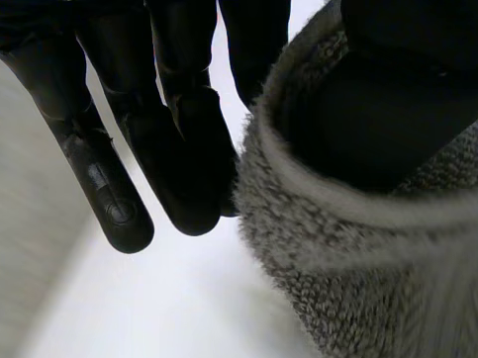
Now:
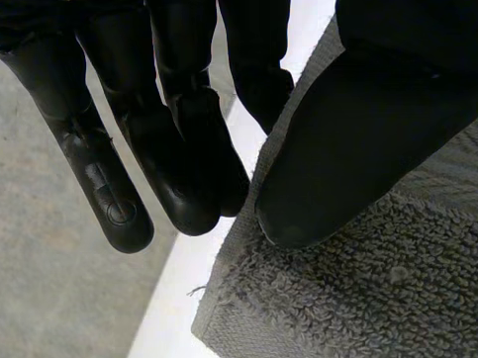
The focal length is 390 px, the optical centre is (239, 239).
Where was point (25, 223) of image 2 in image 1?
out of view
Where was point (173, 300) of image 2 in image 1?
[82, 300]
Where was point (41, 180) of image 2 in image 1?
out of view
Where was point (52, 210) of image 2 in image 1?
out of view
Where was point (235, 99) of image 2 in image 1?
hidden
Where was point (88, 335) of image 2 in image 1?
out of view
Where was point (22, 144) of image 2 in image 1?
out of view
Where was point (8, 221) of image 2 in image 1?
out of view
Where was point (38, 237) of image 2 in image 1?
out of view
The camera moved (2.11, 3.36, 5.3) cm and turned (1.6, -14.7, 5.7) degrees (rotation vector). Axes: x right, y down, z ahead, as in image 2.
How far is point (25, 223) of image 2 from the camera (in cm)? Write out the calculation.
In image 1: out of view, so can't triangulate
Depth ≈ 51.7 cm
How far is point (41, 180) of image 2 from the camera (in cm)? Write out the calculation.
In image 1: out of view, so can't triangulate
Depth ≈ 51.7 cm
